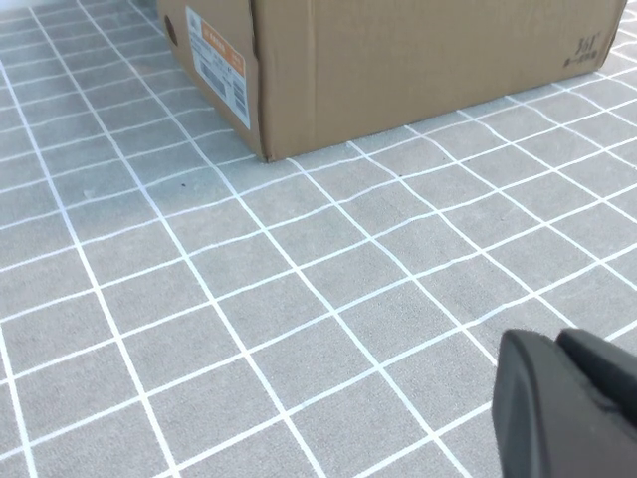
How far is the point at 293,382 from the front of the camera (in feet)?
0.87

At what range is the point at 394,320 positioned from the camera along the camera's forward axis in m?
0.29

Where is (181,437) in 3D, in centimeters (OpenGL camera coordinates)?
(-5.4, -7.5, -24.7)

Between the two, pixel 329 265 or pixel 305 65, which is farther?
pixel 305 65

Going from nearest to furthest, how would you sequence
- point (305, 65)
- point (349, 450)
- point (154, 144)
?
point (349, 450) → point (305, 65) → point (154, 144)

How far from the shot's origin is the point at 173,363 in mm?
275

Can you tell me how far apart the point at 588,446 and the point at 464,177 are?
326 millimetres

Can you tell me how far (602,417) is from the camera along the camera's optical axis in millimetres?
83

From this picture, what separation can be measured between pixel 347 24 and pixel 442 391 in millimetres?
226

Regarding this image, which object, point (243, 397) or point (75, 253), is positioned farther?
point (75, 253)

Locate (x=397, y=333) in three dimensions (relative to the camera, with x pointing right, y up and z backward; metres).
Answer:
(0.039, -0.038, -0.288)

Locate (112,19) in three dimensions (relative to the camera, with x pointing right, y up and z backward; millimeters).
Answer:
(-201, 232, -607)

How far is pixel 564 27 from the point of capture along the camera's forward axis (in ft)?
1.50

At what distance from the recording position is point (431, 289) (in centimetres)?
31.0

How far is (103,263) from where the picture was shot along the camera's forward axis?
328mm

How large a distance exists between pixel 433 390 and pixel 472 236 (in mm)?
113

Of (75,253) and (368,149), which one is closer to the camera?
(75,253)

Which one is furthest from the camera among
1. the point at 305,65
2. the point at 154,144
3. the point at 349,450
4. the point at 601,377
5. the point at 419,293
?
the point at 154,144

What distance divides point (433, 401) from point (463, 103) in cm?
27.3

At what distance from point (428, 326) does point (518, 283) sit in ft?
0.19

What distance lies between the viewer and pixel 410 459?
9.37 inches

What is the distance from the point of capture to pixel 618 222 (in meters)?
0.35

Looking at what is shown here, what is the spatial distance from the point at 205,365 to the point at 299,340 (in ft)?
0.15
